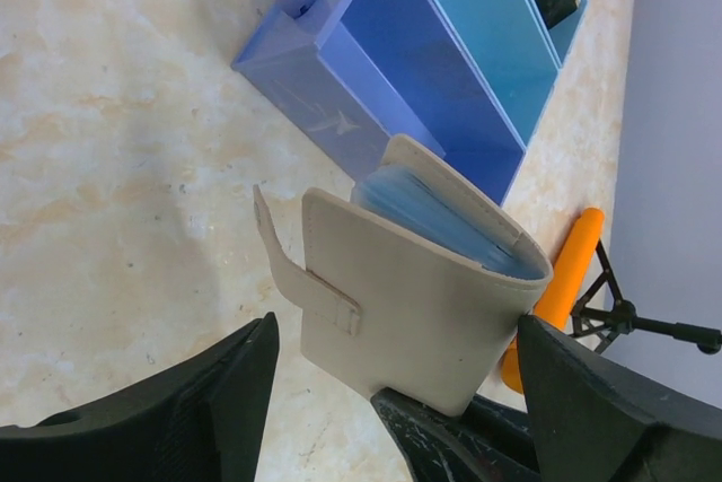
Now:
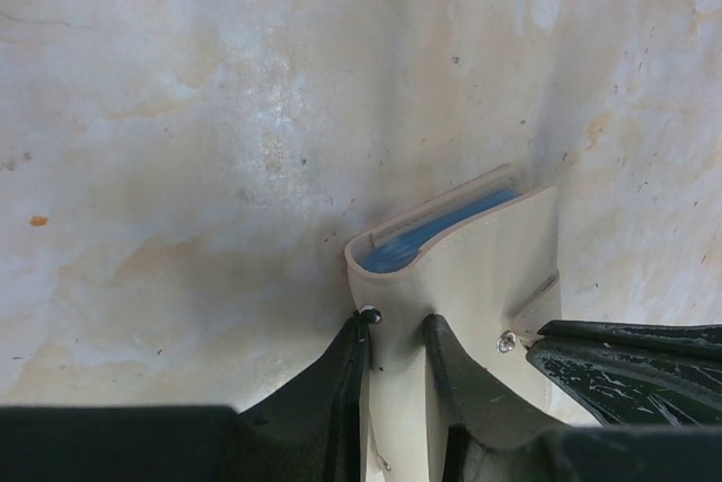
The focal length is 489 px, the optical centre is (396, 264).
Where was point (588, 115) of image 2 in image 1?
[253, 281]
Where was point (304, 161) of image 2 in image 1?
[20, 334]
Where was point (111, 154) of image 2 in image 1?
out of view
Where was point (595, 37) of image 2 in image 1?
[242, 238]
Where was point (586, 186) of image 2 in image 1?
hidden
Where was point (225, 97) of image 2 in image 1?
out of view
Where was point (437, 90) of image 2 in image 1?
[119, 283]
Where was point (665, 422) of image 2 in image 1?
on the gripper
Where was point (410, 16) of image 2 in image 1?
[89, 248]
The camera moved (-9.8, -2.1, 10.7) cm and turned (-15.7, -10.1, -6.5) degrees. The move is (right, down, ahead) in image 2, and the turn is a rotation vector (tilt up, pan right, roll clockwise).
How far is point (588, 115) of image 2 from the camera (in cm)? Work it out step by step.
Match in image 1: (253, 281)
Lens distortion: small
Corrected for the turn = (253, 281) rotated by (15.7, 10.1, 6.5) degrees = (347, 135)
Shift in x = 347 - 588 = -241 px
Pixels from centre = 347 - 396 = -49 px
Depth = (focal length * move right - pixels from centre * move ahead) / shift = (489 * (-9.8) - (-49) * 10.7) / (-241) = (-4792.2 - (-524.3)) / (-241) = -4267.9 / (-241) = 17.7 cm
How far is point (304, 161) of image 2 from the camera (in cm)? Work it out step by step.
Match in image 1: (20, 334)
Lens distortion: small
Corrected for the turn = (20, 334) rotated by (15.7, 10.1, 6.5) degrees = (142, 164)
Shift in x = 142 - 304 = -162 px
Pixels from centre = 142 - 396 = -254 px
Depth = (focal length * move right - pixels from centre * move ahead) / shift = (489 * (-9.8) - (-254) * 10.7) / (-162) = (-4792.2 - (-2717.8)) / (-162) = -2074.4 / (-162) = 12.8 cm
